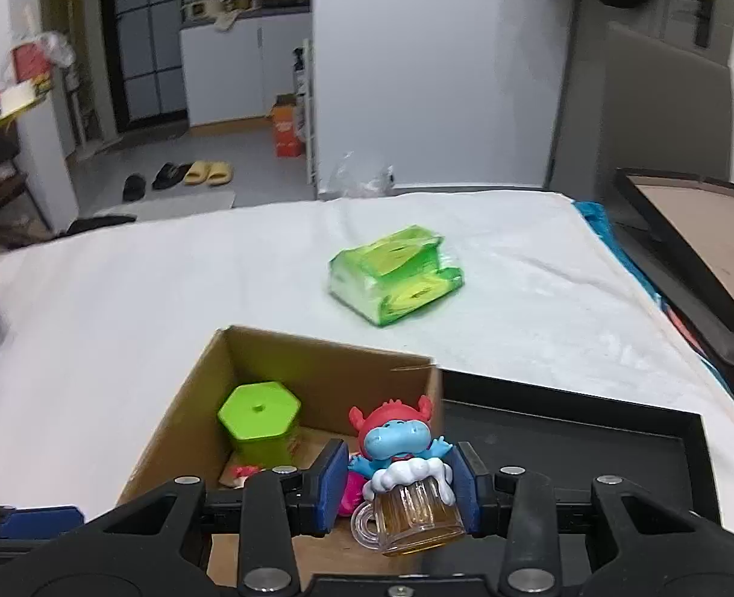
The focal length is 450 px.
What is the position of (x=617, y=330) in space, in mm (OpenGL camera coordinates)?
(273, -31, -437)

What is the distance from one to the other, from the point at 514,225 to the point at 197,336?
0.447 m

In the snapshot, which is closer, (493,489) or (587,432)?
(493,489)

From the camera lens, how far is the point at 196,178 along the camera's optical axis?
1873 millimetres

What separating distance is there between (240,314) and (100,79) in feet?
10.188

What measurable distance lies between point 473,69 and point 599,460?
1431 millimetres

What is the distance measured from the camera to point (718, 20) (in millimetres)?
651

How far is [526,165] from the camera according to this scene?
1.633m

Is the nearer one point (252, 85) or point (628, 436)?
point (628, 436)

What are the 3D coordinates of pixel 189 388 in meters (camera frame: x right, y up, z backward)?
(-0.110, -0.053, -0.257)

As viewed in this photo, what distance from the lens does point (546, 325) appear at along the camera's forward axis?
1.477ft

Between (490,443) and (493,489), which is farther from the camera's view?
(490,443)

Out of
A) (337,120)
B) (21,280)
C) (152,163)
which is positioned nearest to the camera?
(21,280)

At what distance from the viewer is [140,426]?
0.352m

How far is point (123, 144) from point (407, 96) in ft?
7.101

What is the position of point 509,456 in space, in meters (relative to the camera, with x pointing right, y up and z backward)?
(0.109, -0.121, -0.318)

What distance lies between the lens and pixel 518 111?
58.65 inches

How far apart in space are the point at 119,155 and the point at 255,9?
119.1cm

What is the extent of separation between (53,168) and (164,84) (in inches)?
61.70

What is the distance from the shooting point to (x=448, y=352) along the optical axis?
1.389 feet

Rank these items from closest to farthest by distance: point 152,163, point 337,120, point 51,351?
point 51,351, point 337,120, point 152,163

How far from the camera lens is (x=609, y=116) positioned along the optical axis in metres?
0.681

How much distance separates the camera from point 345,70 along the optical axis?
4.456 feet
